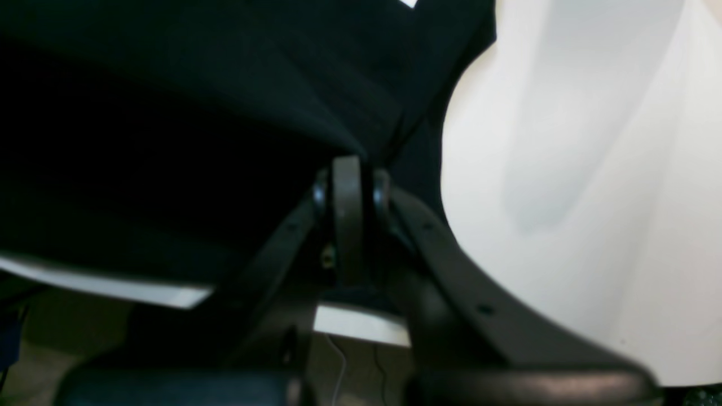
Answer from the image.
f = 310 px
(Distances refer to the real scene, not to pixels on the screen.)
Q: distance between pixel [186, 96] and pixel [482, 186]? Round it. 18 centimeters.
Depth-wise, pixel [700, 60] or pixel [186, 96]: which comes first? Pixel [186, 96].
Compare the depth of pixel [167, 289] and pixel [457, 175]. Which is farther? Pixel [457, 175].
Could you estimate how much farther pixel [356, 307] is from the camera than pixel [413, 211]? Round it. 9 centimeters.
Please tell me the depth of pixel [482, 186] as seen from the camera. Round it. 20 centimeters.
